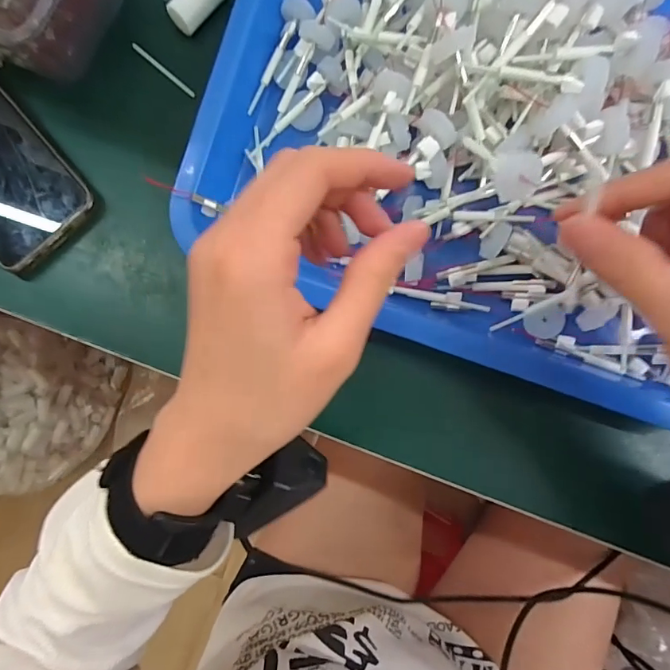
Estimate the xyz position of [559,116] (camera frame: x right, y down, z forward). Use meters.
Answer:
(0.105, -0.102, 0.240)

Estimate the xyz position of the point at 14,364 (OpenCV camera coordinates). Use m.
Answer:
(-0.611, 0.060, 0.865)

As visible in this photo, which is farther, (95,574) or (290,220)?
(95,574)

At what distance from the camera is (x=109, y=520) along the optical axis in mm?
189

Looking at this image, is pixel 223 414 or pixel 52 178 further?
pixel 52 178

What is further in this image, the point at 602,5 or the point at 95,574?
the point at 602,5

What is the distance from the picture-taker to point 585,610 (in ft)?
1.358

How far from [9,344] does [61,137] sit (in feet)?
2.302

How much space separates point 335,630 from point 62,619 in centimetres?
20.5

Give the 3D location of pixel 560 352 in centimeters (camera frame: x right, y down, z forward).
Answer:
(12.6, 1.2, 27.3)

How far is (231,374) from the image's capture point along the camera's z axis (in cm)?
16.0

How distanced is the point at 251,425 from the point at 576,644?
16.63 inches

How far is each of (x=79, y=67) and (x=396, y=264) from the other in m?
0.301

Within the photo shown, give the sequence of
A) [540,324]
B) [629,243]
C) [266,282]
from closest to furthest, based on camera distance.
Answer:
1. [266,282]
2. [629,243]
3. [540,324]

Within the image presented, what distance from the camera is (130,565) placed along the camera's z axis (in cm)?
18.5

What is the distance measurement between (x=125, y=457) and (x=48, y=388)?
0.783 meters

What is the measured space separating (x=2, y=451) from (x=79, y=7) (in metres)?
0.733

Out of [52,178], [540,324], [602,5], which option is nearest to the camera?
[602,5]

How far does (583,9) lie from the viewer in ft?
0.768

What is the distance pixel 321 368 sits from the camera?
163mm

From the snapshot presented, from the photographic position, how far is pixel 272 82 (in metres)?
0.300

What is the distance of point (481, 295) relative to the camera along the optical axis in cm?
28.4

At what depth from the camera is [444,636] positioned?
1.350 ft
